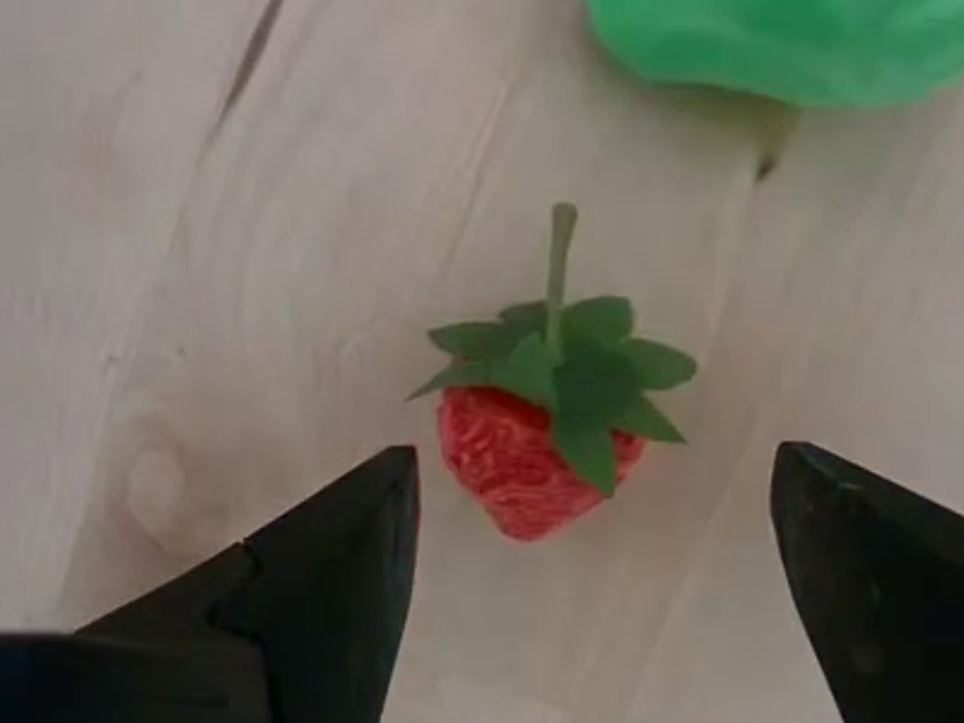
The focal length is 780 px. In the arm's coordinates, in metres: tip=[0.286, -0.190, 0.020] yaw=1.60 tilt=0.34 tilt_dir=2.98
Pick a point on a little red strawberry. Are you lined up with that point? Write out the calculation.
Little red strawberry: at (543, 425)
Where the gripper would land: (578, 478)
Gap right in the image: about -0.006 m
Gap up in the image: about 0.007 m
Image right, in the arm's axes = (cos(yaw), sin(yaw)) = (cos(1.60), sin(1.60)) = (-0.029, 1.000)
Image up, in the arm's axes = (-sin(yaw), cos(yaw)) = (-1.000, -0.029)
Move = gap right * image right + gap up * image up = -0.006 * (-0.029, 1.000) + 0.007 * (-1.000, -0.029) = (-0.007, -0.006) m
Goal = tip + move = (0.286, -0.190) + (-0.007, -0.006) = (0.279, -0.196) m
Distance to move = sqrt((-0.007)^2 + (-0.006)^2) = 0.009 m
Lined up (within 0.02 m)? 0.009 < 0.02, so yes
